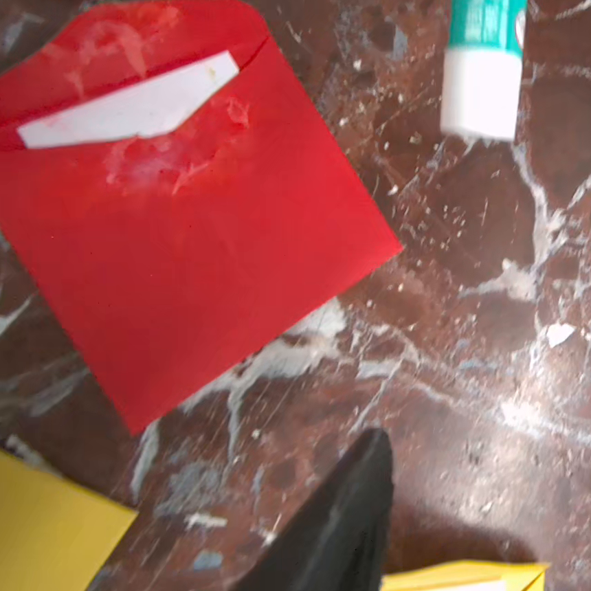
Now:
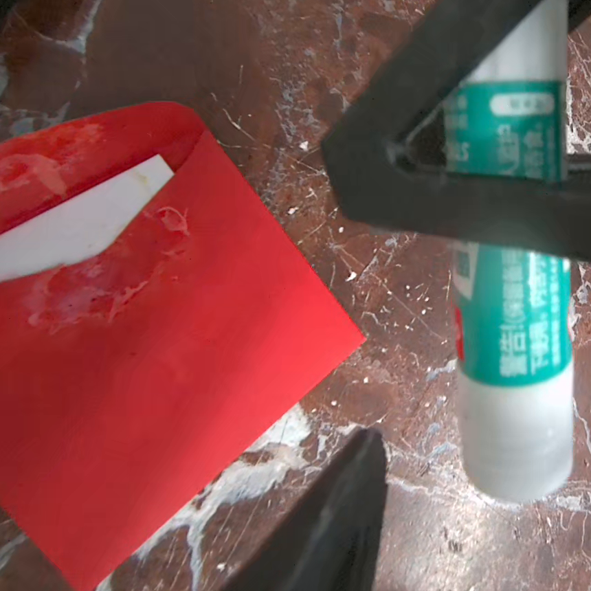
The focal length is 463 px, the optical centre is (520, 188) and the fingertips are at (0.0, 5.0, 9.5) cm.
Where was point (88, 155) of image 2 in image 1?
[167, 39]
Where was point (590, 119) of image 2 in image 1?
out of view
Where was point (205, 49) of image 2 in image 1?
out of view
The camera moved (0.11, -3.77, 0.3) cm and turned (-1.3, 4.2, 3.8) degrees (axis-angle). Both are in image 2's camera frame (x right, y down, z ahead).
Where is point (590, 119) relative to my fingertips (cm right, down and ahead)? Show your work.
Match in image 1: out of view, so can't triangulate
Depth by eye ~ 31.4 cm
Right of the camera ~ 4.8 cm
Down from the camera ~ -4.4 cm
Offset = (right, down, depth) - fingertips = (4.8, -4.4, 31.4) - (0.0, 5.0, 9.5) = (4.8, -9.4, 21.9) cm
If I closed now, would that point be between the fingertips? no
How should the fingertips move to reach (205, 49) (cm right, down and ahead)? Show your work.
Match in image 1: out of view, so can't triangulate
Depth by eye ~ 21.0 cm
Right of the camera ~ -14.3 cm
Down from the camera ~ -5.9 cm
Offset = (right, down, depth) - fingertips = (-14.3, -5.9, 21.0) - (0.0, 5.0, 9.5) = (-14.3, -10.9, 11.5) cm
If I closed now, would that point be between the fingertips? no
